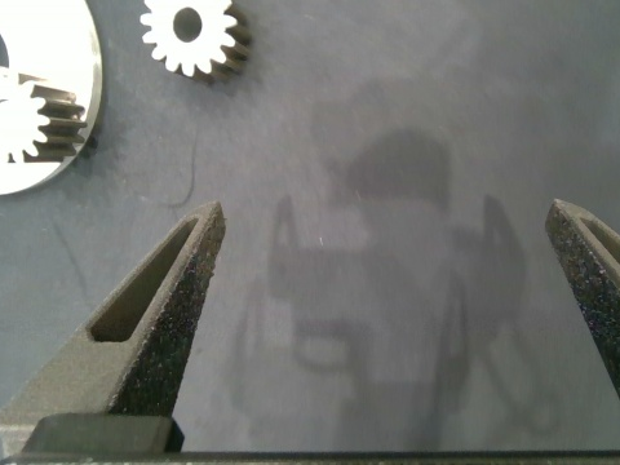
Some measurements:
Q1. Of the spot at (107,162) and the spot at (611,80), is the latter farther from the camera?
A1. No.

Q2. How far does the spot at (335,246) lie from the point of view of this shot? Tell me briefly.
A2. Close to 22.0 centimeters.

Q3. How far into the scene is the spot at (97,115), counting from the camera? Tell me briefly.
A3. 23.1 centimeters, roughly.

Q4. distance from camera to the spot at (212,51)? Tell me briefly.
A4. 18.7 centimeters.

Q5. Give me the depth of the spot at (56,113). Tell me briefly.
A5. Close to 20.9 centimeters.

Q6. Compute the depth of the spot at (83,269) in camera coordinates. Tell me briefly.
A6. About 24.9 centimeters.

